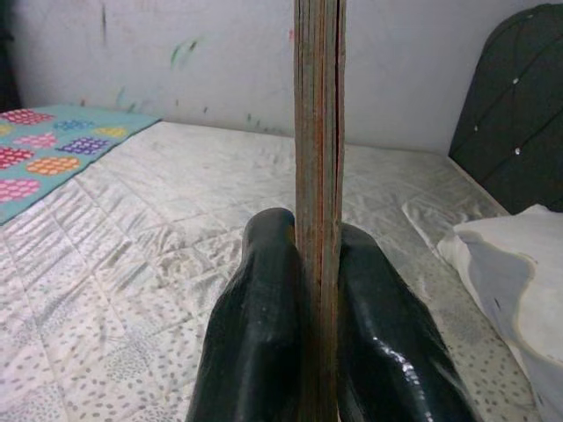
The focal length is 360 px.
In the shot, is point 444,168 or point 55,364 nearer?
point 55,364

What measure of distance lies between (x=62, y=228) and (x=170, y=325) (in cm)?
38.7

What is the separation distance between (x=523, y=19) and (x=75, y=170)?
1432 mm

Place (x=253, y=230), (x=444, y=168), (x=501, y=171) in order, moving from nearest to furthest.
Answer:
(x=253, y=230) → (x=501, y=171) → (x=444, y=168)

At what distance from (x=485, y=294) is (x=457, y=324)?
2.82 inches

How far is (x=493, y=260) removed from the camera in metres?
0.632

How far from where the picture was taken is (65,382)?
454 millimetres

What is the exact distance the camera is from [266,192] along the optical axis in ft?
3.300

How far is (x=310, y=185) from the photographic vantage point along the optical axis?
0.071 m

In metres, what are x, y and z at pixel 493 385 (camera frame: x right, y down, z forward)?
(0.317, 0.265, 0.524)

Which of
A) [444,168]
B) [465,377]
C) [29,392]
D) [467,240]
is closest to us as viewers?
[29,392]

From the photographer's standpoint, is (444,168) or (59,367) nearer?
(59,367)

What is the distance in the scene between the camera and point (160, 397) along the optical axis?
0.447 metres

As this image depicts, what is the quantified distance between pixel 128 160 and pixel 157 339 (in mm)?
738

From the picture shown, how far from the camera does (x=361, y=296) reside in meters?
0.062

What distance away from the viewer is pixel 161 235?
0.767m

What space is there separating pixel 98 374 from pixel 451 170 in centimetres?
128.7

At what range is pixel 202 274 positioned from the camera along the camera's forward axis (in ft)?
2.187

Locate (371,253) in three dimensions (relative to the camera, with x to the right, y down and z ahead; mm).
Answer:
(18, 9, 71)

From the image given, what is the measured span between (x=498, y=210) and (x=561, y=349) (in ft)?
2.240

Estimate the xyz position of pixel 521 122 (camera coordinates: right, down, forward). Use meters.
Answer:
(0.706, -0.254, 1.036)

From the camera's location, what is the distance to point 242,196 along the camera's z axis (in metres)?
0.968

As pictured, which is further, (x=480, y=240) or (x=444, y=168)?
(x=444, y=168)
